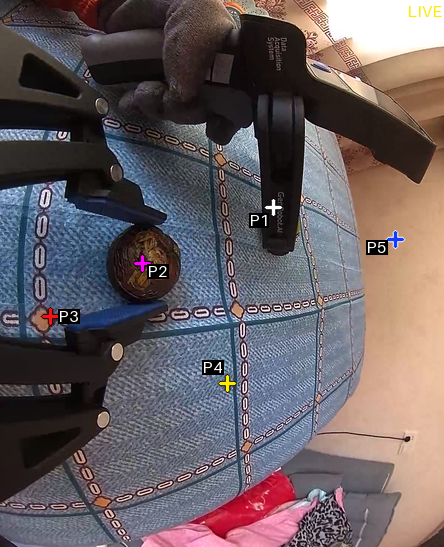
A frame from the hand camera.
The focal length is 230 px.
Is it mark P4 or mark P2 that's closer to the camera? mark P2
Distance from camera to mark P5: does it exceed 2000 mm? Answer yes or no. No
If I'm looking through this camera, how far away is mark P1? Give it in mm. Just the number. 116
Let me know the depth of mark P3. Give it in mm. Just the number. 90
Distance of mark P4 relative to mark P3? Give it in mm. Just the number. 124
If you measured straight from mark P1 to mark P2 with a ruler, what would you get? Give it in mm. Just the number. 72
